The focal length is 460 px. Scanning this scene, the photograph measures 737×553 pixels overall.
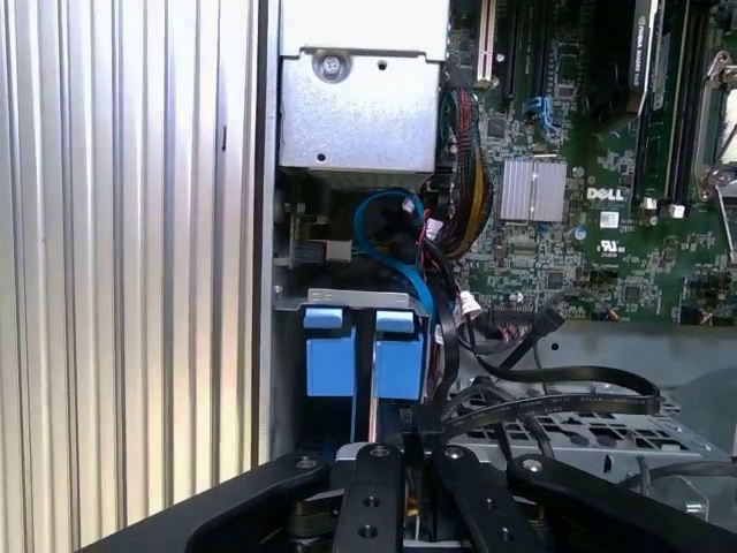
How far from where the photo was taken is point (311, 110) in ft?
0.589

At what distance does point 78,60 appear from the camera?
33.7cm

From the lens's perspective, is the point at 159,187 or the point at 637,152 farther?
the point at 159,187

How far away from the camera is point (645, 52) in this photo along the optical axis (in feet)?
0.796

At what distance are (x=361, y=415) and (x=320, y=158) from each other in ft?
0.424

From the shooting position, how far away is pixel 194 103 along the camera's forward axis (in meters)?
0.341

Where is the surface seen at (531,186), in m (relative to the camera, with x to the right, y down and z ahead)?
(0.112, -0.066, 0.314)

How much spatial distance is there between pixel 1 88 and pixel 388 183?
1.070ft

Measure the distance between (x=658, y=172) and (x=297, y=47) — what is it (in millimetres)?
249

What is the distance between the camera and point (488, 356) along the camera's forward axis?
1.103 feet

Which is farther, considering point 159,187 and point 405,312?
point 159,187

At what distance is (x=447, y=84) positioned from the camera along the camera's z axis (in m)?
0.248

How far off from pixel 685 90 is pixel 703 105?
0.076ft

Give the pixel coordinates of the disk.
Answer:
[351, 350]

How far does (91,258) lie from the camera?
352 mm

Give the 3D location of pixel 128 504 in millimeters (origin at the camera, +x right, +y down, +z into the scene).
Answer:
(-201, 185, 375)

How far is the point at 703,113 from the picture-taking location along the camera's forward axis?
0.312m

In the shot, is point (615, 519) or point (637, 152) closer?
point (615, 519)
